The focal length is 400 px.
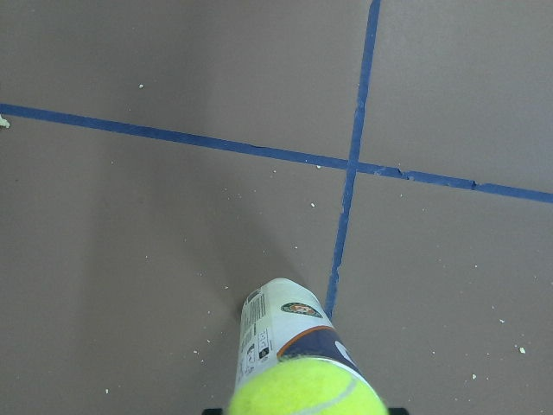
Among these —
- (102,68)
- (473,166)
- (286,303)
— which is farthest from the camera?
(473,166)

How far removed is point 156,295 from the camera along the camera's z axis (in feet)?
1.26

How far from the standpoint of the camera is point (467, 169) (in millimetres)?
400

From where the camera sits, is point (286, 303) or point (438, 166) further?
point (438, 166)

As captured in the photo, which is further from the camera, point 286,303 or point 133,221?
point 133,221

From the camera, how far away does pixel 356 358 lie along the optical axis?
40.0 centimetres

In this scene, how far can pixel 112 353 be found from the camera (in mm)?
385

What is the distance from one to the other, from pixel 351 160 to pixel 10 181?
32.2cm

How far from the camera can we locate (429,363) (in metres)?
0.41

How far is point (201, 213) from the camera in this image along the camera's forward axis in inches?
15.17

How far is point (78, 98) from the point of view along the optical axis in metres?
0.38

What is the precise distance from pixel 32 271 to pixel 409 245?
1.193 feet

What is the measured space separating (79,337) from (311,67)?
0.34 meters

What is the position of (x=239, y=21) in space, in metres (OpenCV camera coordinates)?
(-0.035, -0.179, 0.382)

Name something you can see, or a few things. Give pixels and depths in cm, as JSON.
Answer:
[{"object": "container", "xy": [276, 325], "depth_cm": 24.6}, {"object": "ball", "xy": [307, 389], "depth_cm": 17.5}]

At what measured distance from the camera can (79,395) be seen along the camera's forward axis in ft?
1.26

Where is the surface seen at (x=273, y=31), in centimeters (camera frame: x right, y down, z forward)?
(-0.3, -17.0, 38.4)

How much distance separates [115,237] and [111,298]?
5.9 centimetres
